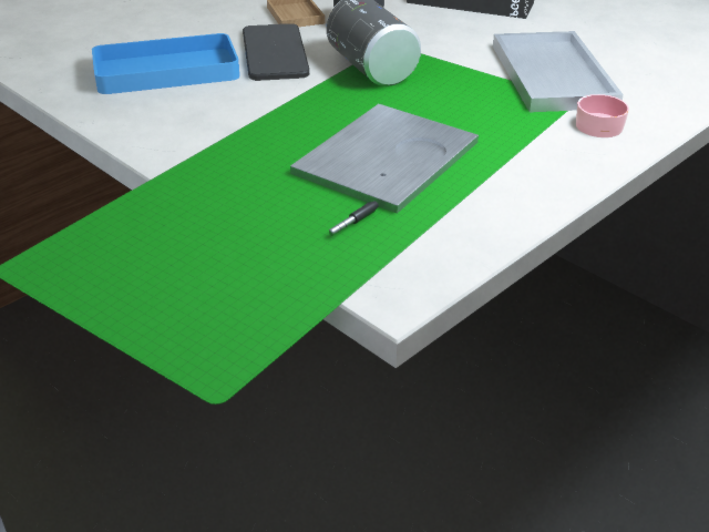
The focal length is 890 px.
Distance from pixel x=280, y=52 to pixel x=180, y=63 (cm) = 12.3
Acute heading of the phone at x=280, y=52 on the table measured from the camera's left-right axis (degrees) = 81
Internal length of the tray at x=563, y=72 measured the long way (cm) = 16.7
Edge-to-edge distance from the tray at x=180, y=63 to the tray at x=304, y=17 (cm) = 9.4
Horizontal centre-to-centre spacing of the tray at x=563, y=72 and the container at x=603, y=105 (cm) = 12.8
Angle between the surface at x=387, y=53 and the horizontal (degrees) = 90
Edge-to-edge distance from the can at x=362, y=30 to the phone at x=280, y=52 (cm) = 3.2
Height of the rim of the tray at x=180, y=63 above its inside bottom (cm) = 1.9
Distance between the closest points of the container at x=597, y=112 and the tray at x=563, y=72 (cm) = 1.1
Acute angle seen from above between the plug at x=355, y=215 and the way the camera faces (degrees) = 41
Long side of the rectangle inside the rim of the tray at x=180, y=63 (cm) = 15.9
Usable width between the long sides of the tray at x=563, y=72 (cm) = 9.3
